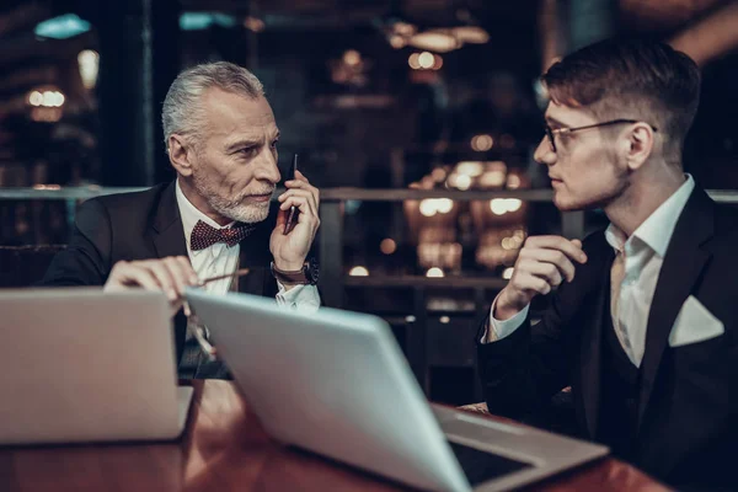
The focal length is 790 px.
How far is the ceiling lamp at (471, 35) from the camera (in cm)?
746.9
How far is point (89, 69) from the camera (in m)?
7.47
